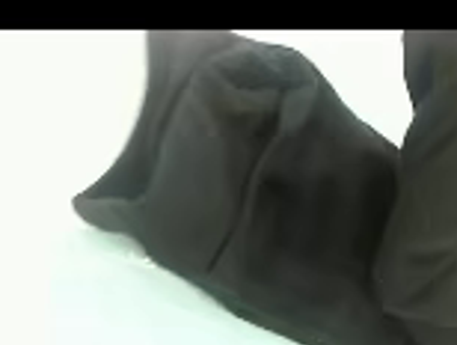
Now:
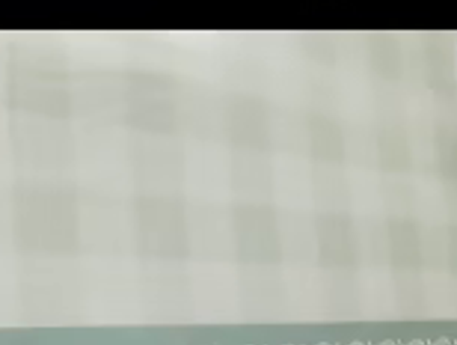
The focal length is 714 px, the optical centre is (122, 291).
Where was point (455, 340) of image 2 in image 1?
out of view
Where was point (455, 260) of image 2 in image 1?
out of view
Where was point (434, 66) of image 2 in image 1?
out of view
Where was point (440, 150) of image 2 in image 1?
out of view
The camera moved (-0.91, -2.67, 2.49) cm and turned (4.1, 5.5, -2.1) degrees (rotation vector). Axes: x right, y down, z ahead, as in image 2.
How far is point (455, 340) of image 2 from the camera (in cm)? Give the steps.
Match in image 1: out of view, so can't triangulate
Estimated depth ≈ 56.8 cm
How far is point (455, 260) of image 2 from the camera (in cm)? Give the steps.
Match in image 1: out of view, so can't triangulate
Estimated depth ≈ 58.2 cm
